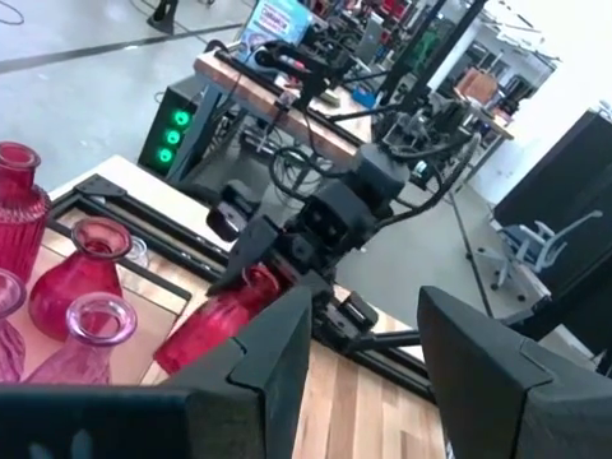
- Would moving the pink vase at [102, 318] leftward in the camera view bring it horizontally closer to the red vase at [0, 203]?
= yes
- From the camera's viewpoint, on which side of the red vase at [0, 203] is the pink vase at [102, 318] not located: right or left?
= left
